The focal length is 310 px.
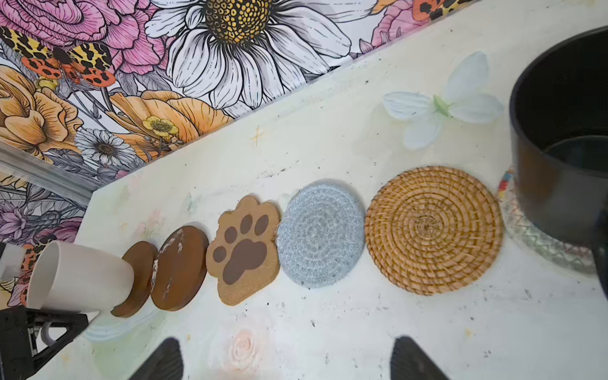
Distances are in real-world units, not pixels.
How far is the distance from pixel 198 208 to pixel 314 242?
0.740 feet

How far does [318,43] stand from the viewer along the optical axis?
0.417 meters

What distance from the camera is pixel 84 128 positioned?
22.59 inches

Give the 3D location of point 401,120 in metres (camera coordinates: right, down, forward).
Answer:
(0.103, -0.069, 0.330)

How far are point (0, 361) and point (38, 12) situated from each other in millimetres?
390

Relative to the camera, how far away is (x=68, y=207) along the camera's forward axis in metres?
0.726

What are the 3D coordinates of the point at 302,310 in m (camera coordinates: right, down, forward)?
(-0.003, 0.111, 0.303)

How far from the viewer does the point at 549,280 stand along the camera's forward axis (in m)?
0.217

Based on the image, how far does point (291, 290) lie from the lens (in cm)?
31.7

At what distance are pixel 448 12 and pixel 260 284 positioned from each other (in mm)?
381

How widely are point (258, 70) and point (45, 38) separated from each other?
0.308 metres

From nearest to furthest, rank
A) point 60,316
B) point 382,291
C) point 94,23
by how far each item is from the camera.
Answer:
point 382,291 < point 60,316 < point 94,23

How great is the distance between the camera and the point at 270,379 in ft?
0.953

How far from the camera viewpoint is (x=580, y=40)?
16.5 cm

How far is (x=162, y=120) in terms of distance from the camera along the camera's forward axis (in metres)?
0.554

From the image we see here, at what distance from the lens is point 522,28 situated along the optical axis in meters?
0.301

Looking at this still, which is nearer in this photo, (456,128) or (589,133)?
(589,133)

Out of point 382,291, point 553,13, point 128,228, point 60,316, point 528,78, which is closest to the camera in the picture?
point 528,78

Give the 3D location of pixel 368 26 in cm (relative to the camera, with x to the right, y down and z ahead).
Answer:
(8.3, -19.9, 39.8)

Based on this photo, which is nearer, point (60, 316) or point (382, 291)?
point (382, 291)

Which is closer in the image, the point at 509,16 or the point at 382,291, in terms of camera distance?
the point at 382,291

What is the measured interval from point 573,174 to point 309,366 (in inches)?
9.20

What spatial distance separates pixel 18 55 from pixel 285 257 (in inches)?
19.71
